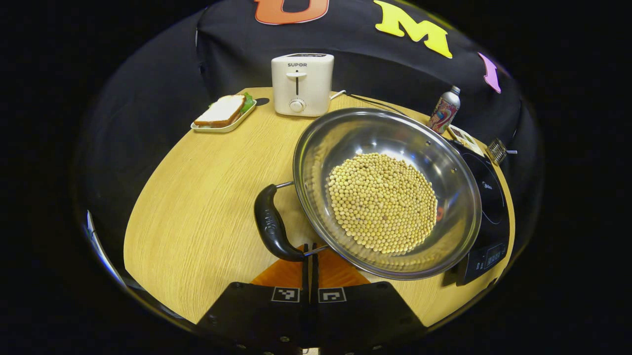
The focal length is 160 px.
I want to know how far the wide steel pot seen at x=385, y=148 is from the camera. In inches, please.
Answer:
Somewhere near 9.8 inches.
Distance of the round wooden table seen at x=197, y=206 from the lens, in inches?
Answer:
Close to 7.1 inches.
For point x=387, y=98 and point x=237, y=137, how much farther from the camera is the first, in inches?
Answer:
Depth difference is 8.5 inches.
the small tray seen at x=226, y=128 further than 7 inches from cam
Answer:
yes
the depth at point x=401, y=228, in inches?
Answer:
7.0 inches from the camera.
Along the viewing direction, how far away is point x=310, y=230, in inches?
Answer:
That's 6.9 inches.
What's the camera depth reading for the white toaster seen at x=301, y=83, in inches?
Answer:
9.5 inches or so.
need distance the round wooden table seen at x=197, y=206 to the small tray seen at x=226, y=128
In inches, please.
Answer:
Just about 7.2 inches.
